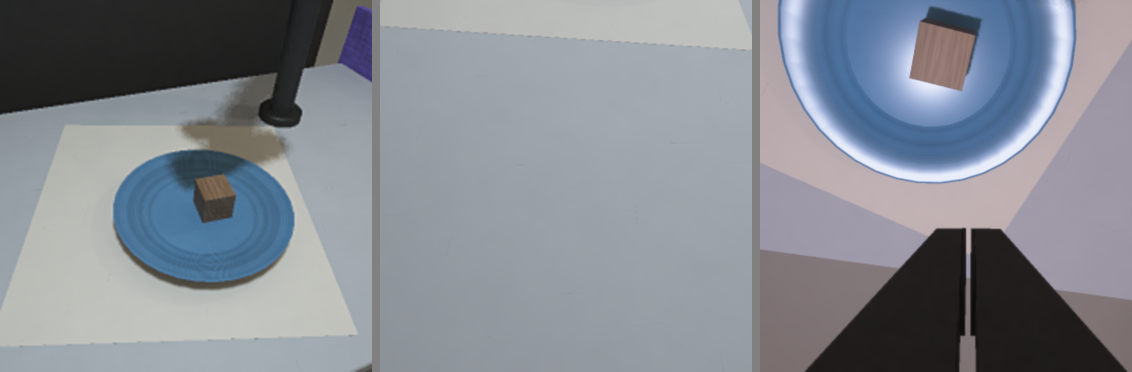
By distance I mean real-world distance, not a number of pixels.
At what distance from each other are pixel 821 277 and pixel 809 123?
38.90 inches

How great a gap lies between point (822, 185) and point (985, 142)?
19.3 cm

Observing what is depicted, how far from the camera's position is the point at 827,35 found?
374 millimetres

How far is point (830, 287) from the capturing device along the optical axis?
4.332 ft

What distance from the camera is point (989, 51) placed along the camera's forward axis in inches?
14.82

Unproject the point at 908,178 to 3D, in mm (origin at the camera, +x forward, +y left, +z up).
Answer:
(420, 39, 8)

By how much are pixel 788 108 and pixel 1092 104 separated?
31.1 cm

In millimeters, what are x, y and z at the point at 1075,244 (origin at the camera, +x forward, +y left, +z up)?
(471, -154, -70)

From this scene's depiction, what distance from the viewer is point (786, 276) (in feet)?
4.300

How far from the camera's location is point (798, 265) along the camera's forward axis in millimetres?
1287

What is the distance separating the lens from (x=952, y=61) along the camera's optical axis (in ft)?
1.105

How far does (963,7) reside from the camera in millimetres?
361

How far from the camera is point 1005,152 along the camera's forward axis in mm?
403

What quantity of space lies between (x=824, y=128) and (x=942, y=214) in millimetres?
161

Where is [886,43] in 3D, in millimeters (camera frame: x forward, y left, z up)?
(379, 56, 135)

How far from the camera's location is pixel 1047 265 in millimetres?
486
